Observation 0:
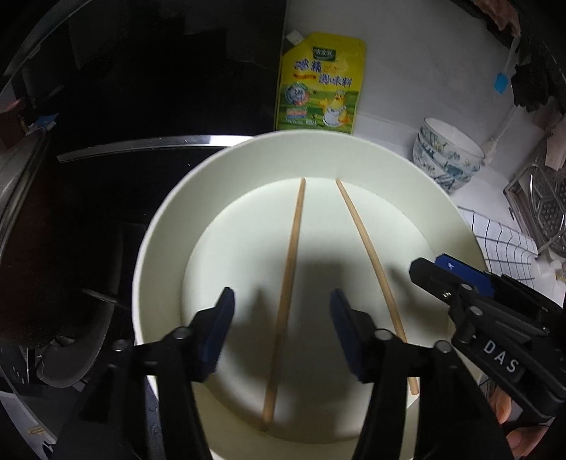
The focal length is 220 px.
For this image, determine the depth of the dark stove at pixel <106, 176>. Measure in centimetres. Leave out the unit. 24.6
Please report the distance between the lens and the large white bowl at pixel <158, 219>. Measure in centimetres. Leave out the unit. 12.8
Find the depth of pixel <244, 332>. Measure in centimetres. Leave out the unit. 15.1
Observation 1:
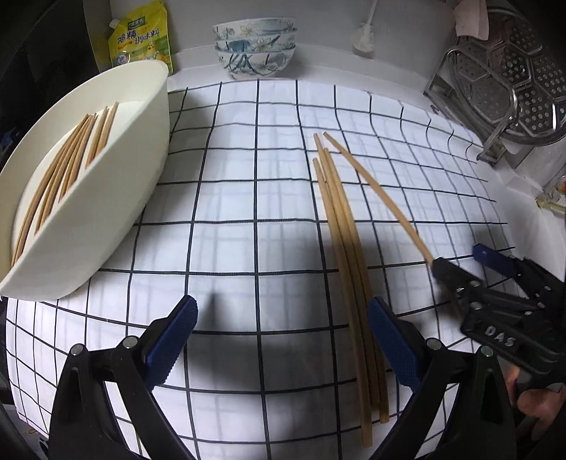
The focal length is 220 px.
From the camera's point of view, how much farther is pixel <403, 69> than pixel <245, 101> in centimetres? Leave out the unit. 9.2
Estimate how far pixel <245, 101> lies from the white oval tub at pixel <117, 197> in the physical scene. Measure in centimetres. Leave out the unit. 18.2
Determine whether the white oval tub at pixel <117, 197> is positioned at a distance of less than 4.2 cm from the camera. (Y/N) N
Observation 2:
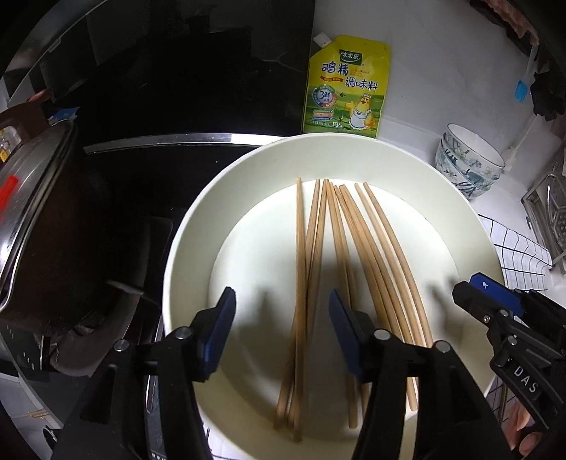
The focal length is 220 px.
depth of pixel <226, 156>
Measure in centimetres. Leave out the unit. 28.3
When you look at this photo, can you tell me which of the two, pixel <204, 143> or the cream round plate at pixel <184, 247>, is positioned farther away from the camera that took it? pixel <204, 143>
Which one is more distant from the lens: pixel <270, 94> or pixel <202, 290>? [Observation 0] pixel <270, 94>
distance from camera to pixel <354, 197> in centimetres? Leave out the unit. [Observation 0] 22.7
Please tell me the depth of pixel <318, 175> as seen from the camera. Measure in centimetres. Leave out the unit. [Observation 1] 17.9
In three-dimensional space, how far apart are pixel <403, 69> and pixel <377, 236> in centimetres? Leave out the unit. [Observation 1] 42.7
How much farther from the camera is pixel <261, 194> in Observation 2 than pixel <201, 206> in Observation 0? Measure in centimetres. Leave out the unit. 3.6
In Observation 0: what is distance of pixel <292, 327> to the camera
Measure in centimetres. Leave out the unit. 15.7
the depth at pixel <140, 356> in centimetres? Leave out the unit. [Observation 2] 6.3
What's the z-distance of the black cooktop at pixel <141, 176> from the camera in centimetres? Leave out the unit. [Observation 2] 26.4
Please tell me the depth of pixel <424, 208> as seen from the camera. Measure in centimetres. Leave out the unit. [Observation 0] 20.0
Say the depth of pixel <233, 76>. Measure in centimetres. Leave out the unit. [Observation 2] 21.4
